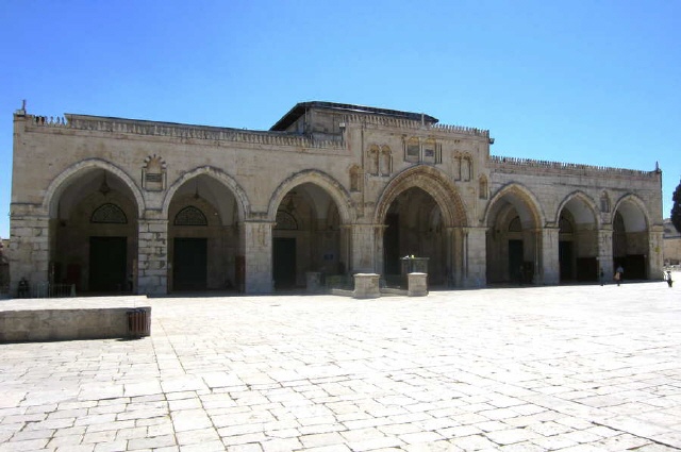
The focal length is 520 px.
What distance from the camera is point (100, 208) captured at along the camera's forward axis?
78.6 feet

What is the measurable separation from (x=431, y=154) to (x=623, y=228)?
52.4 feet

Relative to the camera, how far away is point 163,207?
2066 centimetres

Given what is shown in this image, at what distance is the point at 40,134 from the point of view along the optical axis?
19.2 metres

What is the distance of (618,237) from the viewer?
33938 millimetres

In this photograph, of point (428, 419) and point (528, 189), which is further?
point (528, 189)

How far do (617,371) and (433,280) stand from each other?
923 inches

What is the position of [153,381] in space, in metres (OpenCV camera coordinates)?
(-2.26, 1.88, 6.34)

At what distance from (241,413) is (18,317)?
6.33 meters

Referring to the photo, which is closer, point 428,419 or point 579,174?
point 428,419

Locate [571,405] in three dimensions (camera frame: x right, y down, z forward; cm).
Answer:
(231, 179, 523)

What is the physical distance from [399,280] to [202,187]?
10.4m

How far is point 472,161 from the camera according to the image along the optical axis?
26719 mm

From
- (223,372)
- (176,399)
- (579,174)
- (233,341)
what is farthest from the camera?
(579,174)

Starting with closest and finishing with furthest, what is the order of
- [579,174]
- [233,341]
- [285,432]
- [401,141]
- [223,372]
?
1. [285,432]
2. [223,372]
3. [233,341]
4. [401,141]
5. [579,174]

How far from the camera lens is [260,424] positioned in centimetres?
474

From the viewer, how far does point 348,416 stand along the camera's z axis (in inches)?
195

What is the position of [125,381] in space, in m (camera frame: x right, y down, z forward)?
(-2.61, 1.88, 6.34)

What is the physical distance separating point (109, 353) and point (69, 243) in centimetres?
1732

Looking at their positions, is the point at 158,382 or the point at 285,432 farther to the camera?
the point at 158,382

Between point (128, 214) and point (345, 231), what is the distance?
33.3 feet

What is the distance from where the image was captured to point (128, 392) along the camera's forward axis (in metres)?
5.82

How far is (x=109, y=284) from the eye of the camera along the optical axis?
24.1m
